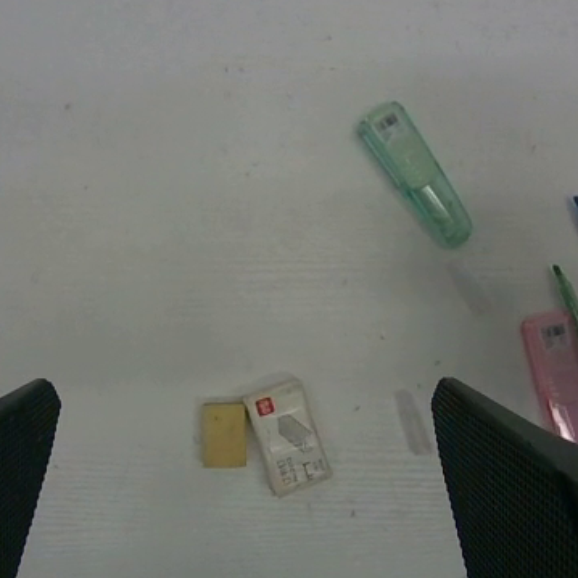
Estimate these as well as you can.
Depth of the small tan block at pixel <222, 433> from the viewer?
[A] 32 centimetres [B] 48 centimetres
A
